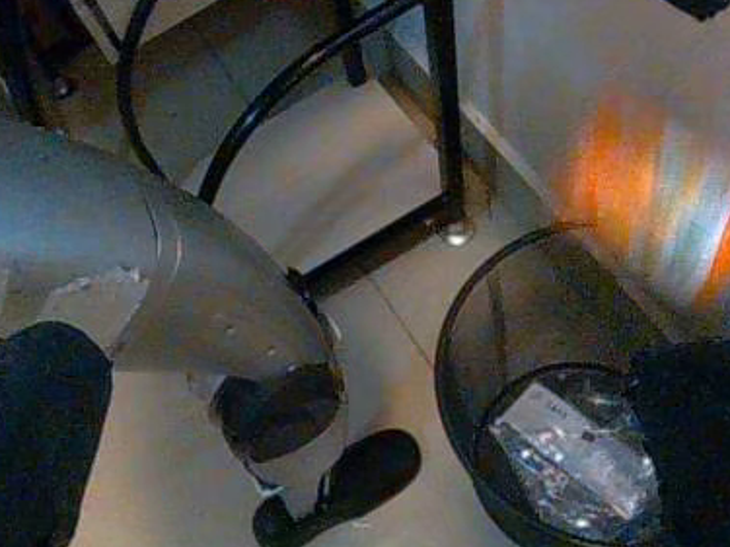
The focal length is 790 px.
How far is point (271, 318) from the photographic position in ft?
1.381

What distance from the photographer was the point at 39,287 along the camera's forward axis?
0.901 ft

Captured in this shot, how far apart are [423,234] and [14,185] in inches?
25.44

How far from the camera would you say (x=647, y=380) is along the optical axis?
100 millimetres

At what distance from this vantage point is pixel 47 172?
10.93 inches

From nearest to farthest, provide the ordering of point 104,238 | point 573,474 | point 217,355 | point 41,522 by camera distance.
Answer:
1. point 41,522
2. point 104,238
3. point 217,355
4. point 573,474

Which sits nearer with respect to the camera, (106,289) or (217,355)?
(106,289)

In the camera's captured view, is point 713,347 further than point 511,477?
No

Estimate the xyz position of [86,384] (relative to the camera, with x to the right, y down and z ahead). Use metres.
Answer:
(-0.033, 0.013, 0.091)

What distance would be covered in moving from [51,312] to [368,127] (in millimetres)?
693

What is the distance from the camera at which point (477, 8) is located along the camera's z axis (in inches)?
30.50

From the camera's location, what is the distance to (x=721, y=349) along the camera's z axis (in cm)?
9.0

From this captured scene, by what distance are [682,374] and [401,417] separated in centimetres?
72.6

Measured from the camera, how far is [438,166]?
0.912 meters

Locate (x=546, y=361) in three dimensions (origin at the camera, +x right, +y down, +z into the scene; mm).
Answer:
(175, 88, 784)

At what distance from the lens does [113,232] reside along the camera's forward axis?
0.295m

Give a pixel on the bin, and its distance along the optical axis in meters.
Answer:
[581,433], 0.742 meters

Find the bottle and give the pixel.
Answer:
(688,218)

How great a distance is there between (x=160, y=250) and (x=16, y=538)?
25.3 centimetres
